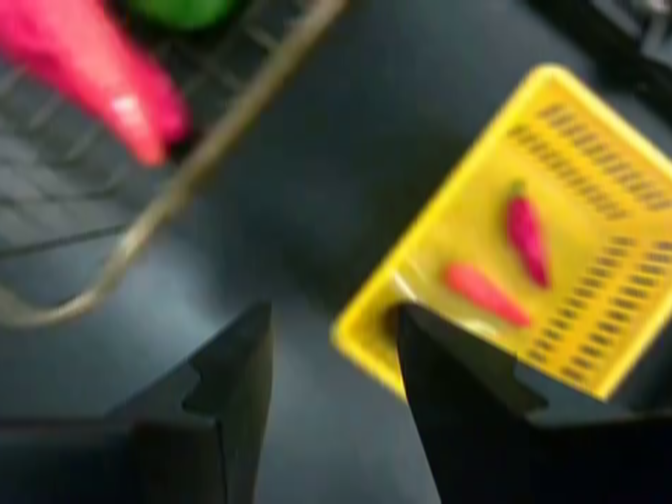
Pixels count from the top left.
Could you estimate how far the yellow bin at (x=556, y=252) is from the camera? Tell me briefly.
Roughly 263 mm from the viewpoint.
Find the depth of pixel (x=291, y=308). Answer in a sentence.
It's about 249 mm away.
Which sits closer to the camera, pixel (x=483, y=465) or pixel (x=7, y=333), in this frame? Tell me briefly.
Pixel (x=483, y=465).
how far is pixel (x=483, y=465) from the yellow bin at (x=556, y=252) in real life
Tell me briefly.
~219 mm
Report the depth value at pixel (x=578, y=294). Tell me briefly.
Estimated at 255 mm.
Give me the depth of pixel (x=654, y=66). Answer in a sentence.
It's 256 mm away.
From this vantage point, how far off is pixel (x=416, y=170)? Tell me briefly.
About 257 mm from the camera.
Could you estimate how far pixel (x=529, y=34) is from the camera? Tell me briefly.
About 264 mm from the camera.
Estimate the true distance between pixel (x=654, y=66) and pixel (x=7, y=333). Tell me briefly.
approx 375 mm
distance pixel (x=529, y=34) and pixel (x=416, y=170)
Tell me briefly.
~101 mm
